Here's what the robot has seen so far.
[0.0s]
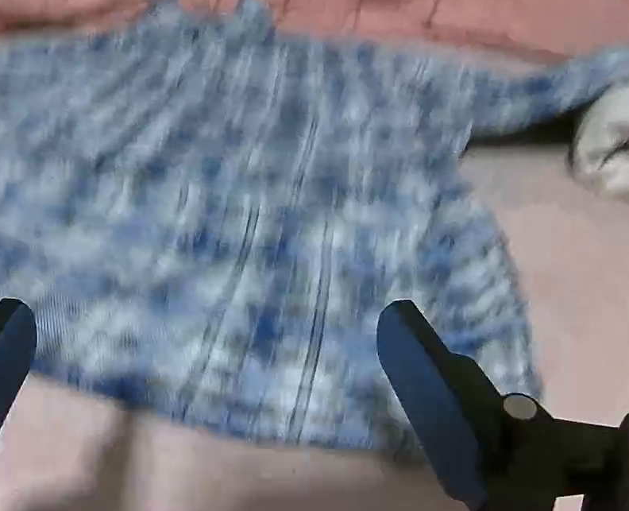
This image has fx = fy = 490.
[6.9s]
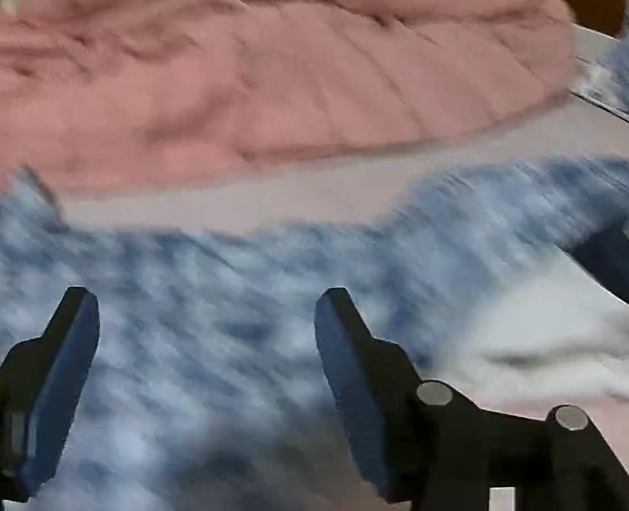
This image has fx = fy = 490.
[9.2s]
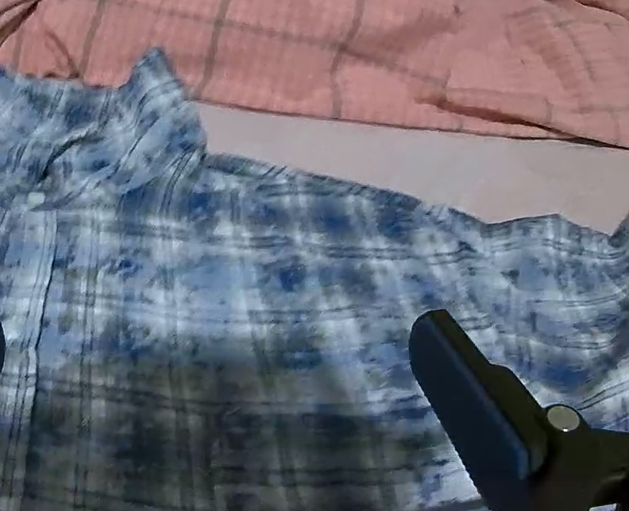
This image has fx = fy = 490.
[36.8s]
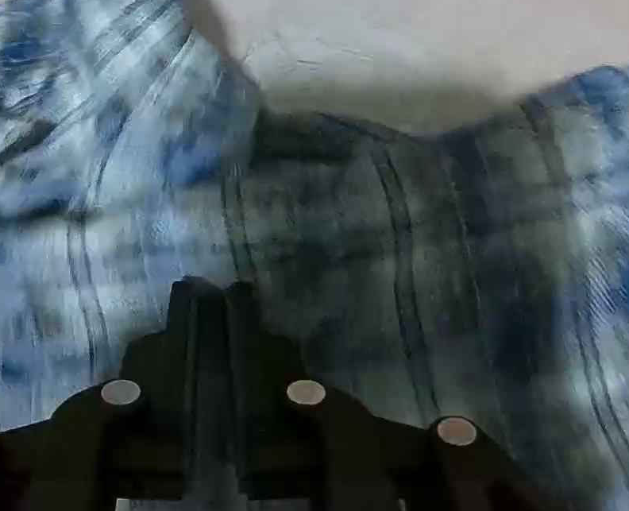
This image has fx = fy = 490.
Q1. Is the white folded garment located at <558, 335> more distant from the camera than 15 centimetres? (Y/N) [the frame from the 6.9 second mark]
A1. Y

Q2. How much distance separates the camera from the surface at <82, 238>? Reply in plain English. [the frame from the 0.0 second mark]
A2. The depth is 24.9 centimetres.

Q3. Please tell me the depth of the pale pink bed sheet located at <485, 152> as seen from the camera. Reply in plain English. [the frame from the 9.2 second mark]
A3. I'd say 40.0 centimetres.

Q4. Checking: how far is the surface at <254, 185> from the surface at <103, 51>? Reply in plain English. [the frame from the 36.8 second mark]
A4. It comes to 5.2 centimetres.

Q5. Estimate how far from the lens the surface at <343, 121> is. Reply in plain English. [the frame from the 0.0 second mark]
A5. Depth: 40.8 centimetres.

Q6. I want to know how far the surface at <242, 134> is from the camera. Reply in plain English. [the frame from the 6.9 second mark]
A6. The surface at <242, 134> sits about 56.3 centimetres away.

